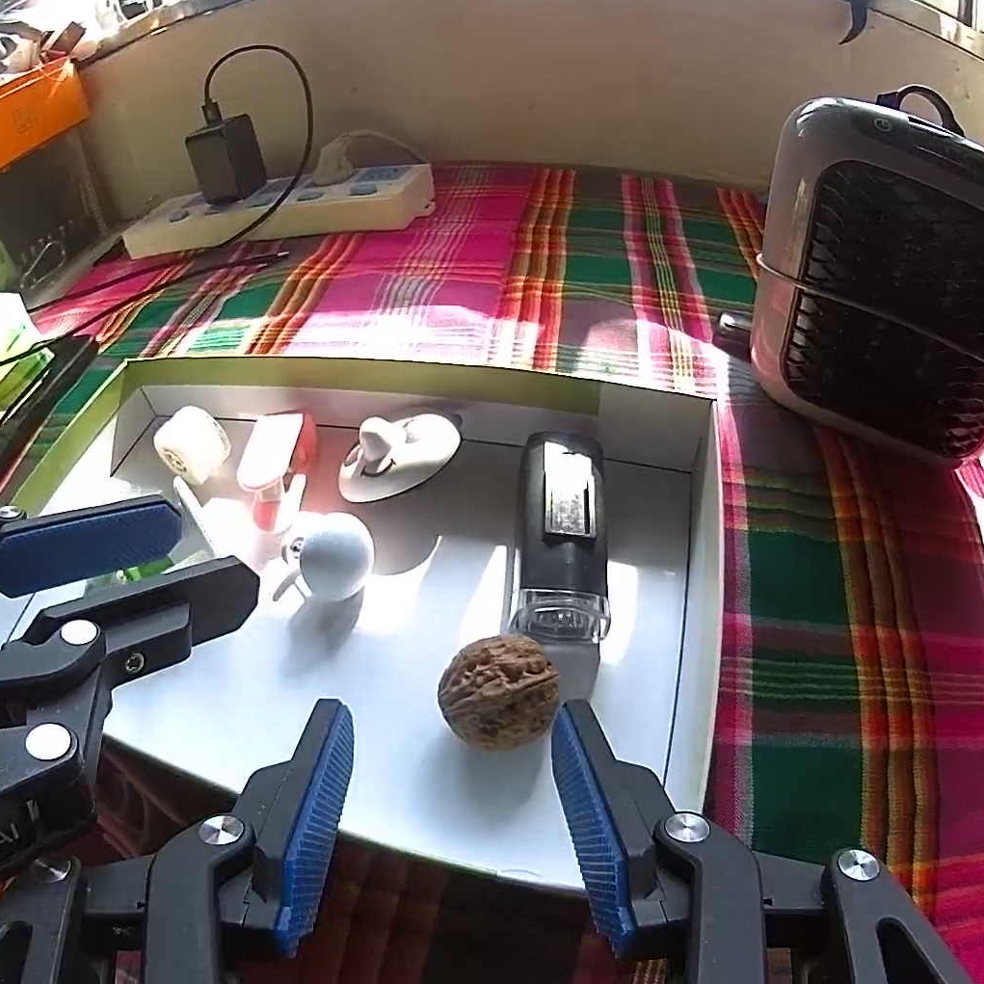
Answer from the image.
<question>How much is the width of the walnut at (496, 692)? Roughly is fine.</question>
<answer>3 centimetres.</answer>
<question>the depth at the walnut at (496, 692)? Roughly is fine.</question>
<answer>14 centimetres.</answer>
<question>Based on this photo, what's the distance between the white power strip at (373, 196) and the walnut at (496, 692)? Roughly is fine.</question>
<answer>34 centimetres.</answer>
